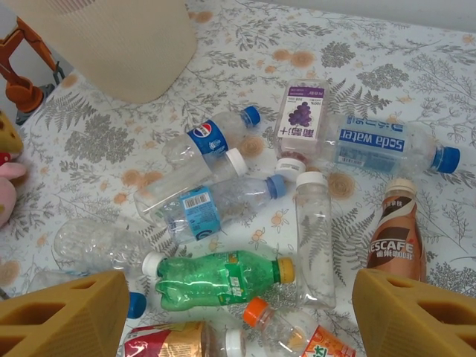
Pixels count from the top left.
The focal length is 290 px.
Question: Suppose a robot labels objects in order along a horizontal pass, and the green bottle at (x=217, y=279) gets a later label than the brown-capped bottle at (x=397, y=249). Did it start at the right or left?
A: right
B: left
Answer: A

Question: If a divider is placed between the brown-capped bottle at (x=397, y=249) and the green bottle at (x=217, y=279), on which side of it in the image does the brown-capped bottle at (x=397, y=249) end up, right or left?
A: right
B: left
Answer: A

